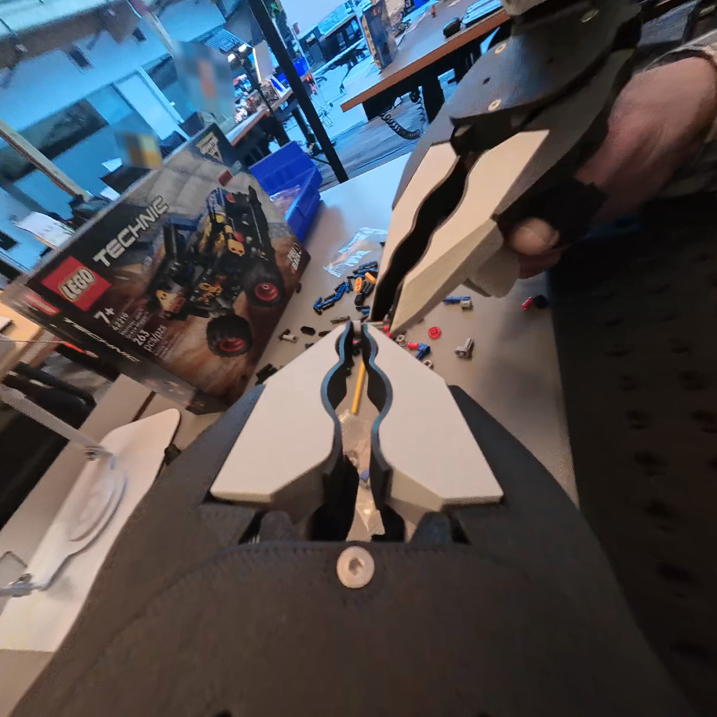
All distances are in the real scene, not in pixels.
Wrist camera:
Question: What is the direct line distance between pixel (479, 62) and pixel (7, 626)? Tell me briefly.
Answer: Between pixel (479, 62) and pixel (7, 626), the distance is 0.600 m.

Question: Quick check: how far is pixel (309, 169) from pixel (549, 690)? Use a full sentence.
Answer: The vector from pixel (309, 169) to pixel (549, 690) has a length of 0.670 m.

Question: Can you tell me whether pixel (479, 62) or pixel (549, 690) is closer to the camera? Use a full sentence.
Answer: Looking at pixel (479, 62) and pixel (549, 690), the camera sits closer to pixel (549, 690).

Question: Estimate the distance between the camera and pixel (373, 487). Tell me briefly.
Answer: Pixel (373, 487) appears at a camera distance of 0.078 m.

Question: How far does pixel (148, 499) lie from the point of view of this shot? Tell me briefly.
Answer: The z-distance from the camera to pixel (148, 499) is 0.063 m.

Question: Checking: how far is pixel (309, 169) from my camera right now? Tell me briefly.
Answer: The camera is separated from pixel (309, 169) by 0.565 m.

